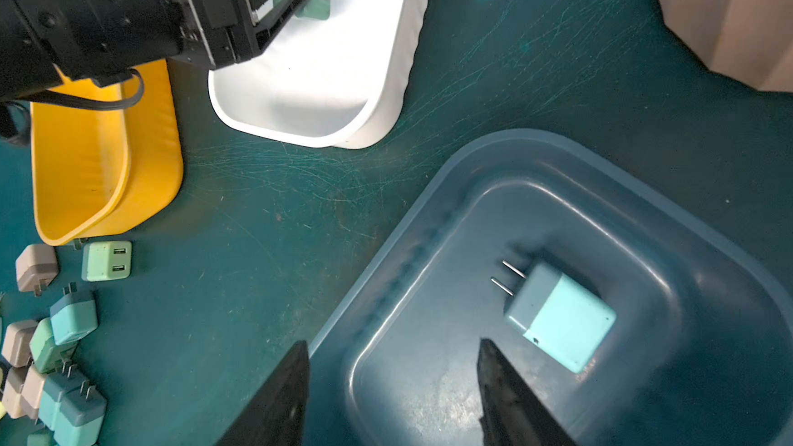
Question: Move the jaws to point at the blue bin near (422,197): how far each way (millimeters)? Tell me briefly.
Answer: Roughly 16 millimeters to the right and 7 millimeters up.

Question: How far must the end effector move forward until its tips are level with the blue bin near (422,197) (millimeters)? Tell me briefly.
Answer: 94 millimeters.

